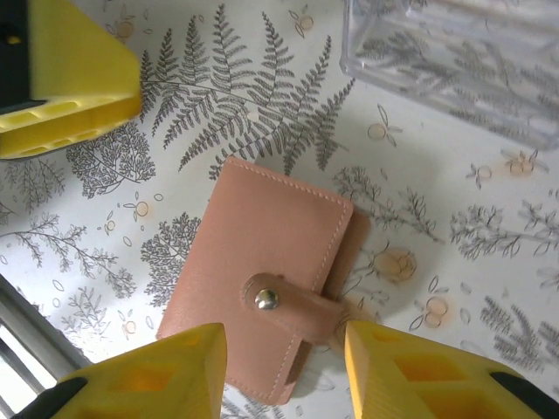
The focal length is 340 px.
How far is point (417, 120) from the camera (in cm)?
16.4
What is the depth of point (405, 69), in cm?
16.6
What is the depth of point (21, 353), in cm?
23.3
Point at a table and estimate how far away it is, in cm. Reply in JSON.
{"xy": [262, 105], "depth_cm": 19.0}
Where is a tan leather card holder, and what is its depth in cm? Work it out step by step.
Location: (253, 253)
Edge pixels: (228, 383), (306, 185)
Apparent size = √((306 - 228)² + (383 - 185)²) = 213 px
True size ≈ 10.2 cm
Depth = focal length · true size / apparent size = 340 · 10.2 / 213 = 16.3 cm
